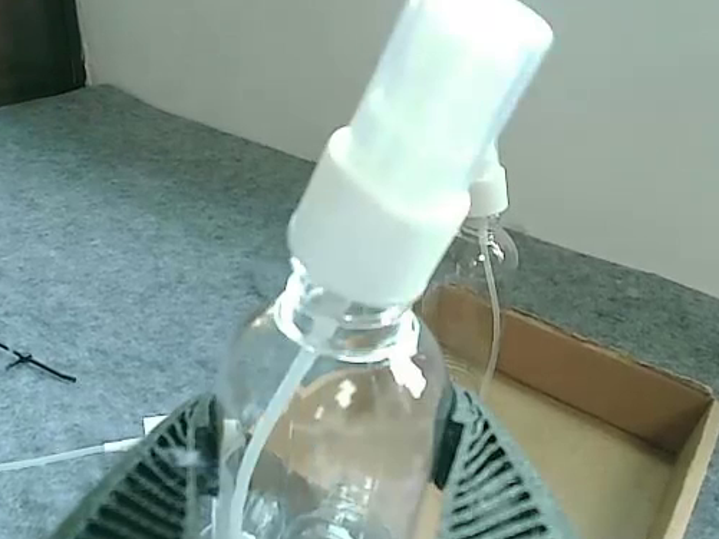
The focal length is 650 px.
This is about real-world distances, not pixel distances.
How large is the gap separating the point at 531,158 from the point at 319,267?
1.357 ft

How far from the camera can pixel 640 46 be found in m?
0.408

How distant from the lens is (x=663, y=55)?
40.3 cm

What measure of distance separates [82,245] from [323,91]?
23.9 centimetres

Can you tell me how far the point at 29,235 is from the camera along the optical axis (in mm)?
450

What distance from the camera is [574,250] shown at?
1.591 feet

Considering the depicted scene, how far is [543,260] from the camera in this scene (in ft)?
1.541

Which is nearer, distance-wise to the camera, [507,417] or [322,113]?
[507,417]

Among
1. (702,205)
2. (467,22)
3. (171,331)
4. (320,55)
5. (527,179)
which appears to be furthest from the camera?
(320,55)

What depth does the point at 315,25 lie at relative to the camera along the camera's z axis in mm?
536

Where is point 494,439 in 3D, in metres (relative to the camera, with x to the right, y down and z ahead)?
(0.022, 0.028, 0.106)

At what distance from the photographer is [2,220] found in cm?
46.8

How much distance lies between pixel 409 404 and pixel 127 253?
374 millimetres

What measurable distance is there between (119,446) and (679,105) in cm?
37.7

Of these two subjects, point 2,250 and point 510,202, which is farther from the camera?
point 510,202

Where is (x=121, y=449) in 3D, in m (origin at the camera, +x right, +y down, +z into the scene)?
(-0.109, 0.083, 0.294)

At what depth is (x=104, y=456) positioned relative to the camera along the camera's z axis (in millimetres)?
290

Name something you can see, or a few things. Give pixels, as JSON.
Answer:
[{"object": "black cable tie", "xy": [22, 359]}, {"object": "clear bottle", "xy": [337, 492]}]
